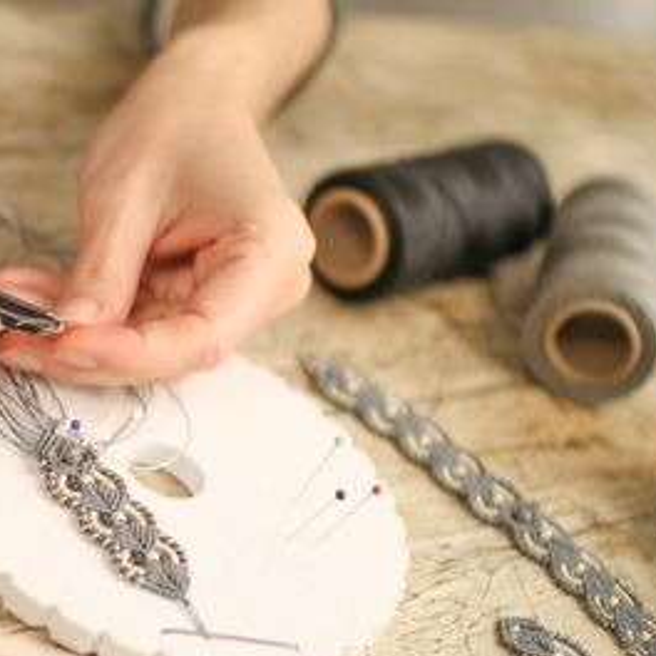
open gripper how much for the black thread spool seen at [426, 217] in centimetres? Tell me briefly. Answer: Around 4.7 centimetres, I'd say.
From this vantage point, how far off is the black thread spool seen at [426, 217] in centimetres? Answer in a sentence. Answer: It's 76.7 centimetres away.
